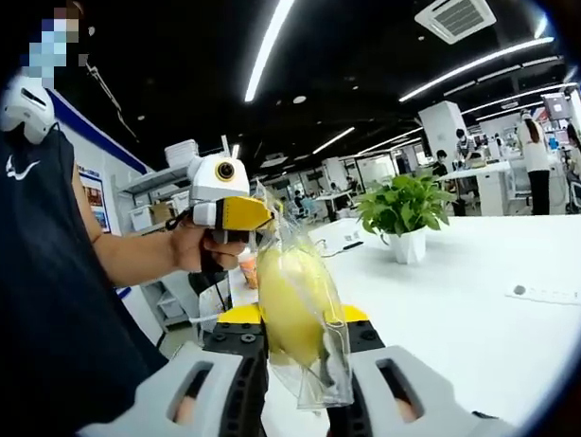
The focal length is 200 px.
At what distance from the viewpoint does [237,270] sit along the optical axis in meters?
1.258

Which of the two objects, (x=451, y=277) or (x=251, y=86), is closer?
(x=451, y=277)

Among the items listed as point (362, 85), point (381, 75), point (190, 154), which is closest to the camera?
point (190, 154)

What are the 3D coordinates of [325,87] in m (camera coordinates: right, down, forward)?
(0.596, -2.285, 2.918)

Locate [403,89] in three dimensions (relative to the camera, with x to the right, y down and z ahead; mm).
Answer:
(2396, -2734, 3083)

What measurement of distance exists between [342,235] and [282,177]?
5.020 meters

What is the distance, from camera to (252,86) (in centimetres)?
220.2

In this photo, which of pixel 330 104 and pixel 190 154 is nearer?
pixel 190 154

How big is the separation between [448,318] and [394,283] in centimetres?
25.0

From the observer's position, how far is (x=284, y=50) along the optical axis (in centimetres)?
180.7

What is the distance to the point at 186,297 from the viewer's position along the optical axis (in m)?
1.160

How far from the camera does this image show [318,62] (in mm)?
2161

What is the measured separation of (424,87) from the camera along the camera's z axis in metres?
2.636

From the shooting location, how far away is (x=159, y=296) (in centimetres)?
223.2

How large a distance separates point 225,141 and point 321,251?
166.8 cm

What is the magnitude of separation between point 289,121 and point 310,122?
574 millimetres

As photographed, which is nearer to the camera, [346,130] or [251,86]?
[251,86]

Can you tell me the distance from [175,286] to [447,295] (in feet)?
4.647

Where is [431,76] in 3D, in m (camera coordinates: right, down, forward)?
(2.734, -2.767, 2.398)

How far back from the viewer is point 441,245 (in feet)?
2.074

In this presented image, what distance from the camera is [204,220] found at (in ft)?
0.552

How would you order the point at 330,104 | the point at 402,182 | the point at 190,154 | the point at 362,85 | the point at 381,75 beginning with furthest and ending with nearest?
1. the point at 330,104
2. the point at 362,85
3. the point at 381,75
4. the point at 190,154
5. the point at 402,182

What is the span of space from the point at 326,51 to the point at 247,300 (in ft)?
9.450
